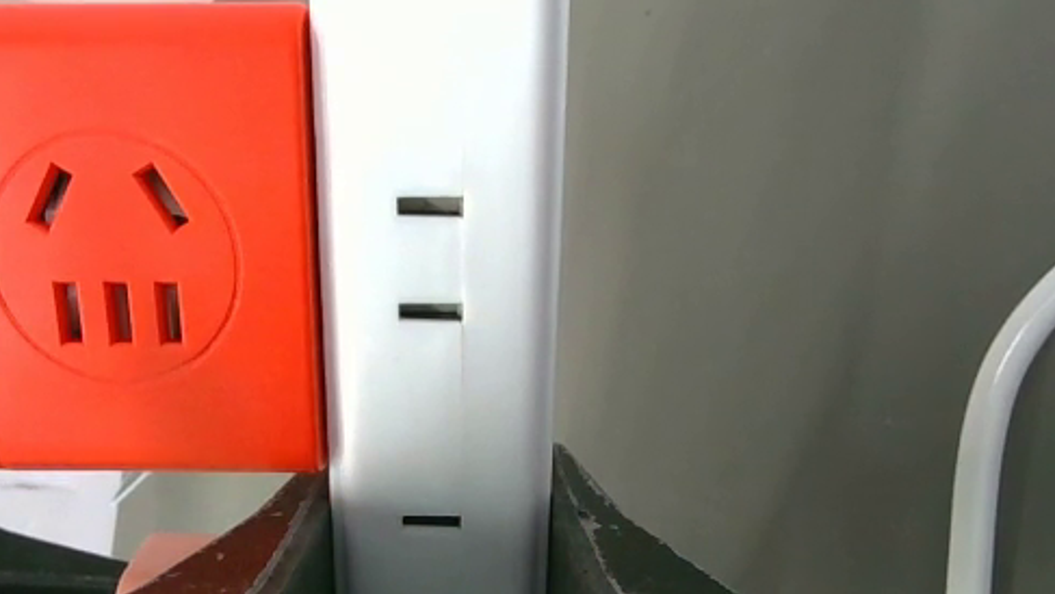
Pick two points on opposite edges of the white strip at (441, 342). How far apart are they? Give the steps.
Physical size ≈ 2.8 cm
Edges: (328, 342), (553, 342)
Size in pixels = 553 − 328 = 225 px
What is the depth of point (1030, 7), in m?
0.16
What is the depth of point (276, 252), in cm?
10.6
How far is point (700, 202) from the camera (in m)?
0.23
